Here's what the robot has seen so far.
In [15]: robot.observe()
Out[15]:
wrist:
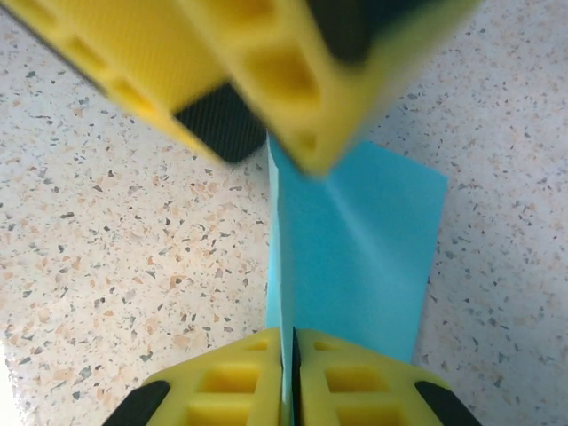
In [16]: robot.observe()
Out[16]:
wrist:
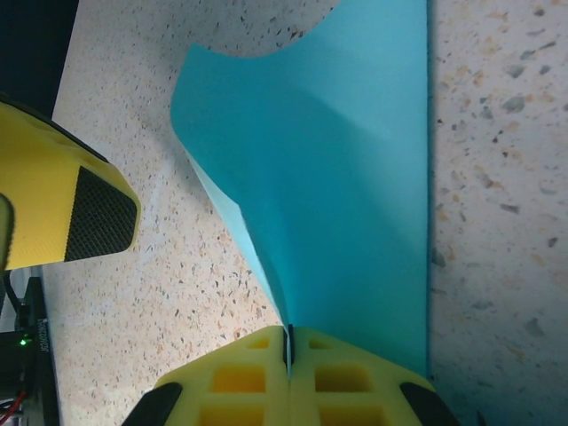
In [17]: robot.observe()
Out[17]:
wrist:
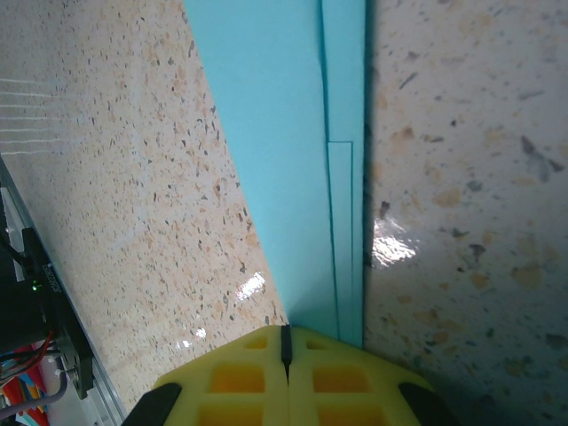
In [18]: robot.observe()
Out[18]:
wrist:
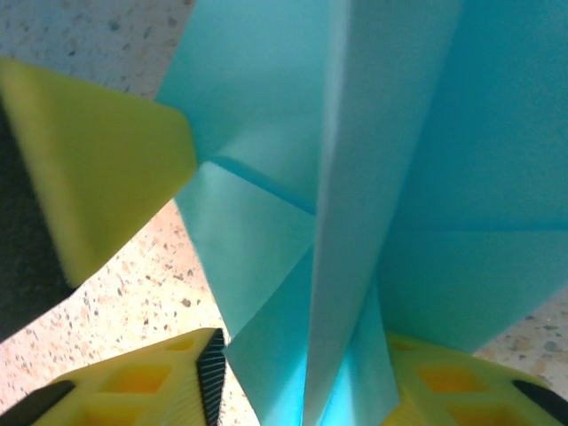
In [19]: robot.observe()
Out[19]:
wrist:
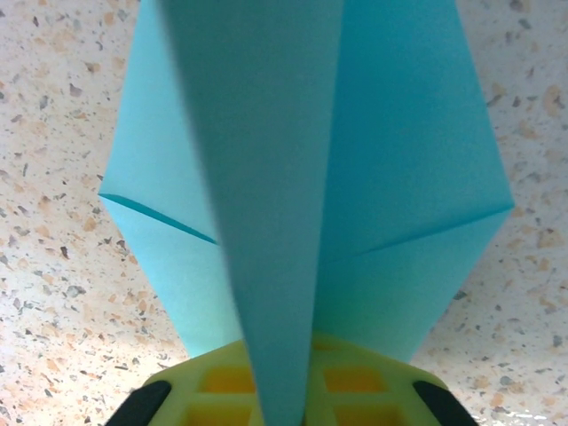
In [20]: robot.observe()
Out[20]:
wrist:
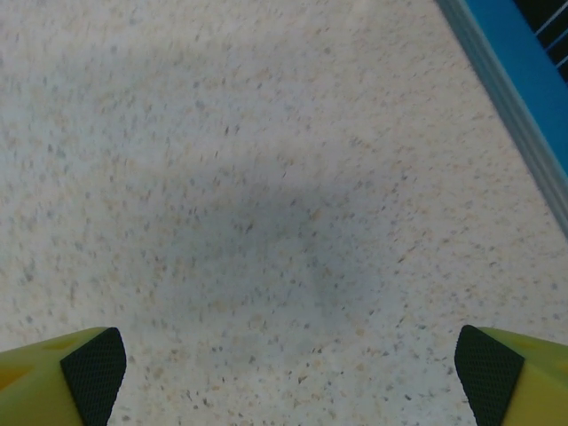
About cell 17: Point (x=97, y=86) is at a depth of 6.5 in.
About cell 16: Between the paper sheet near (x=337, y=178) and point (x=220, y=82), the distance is 3.3 in.
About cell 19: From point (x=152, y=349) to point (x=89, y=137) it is 2.4 in.
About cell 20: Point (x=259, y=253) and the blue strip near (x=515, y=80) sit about 9.7 in from each other.
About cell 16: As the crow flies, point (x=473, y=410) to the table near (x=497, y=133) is 2.2 in.
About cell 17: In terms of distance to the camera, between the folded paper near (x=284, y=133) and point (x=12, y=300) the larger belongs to point (x=12, y=300).
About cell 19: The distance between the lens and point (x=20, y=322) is 4.1 in.
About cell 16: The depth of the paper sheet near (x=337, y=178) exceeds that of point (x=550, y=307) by 1.4 in.
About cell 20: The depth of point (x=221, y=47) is 9.3 in.
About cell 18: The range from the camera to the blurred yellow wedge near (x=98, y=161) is 2.3 in.
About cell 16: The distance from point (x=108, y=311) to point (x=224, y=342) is 5.3 in.
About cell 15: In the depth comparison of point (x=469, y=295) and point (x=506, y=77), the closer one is point (x=469, y=295).
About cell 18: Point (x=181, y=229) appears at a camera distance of 4.5 in.
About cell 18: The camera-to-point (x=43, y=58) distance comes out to 4.6 in.
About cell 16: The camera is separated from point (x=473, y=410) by 2.7 in.
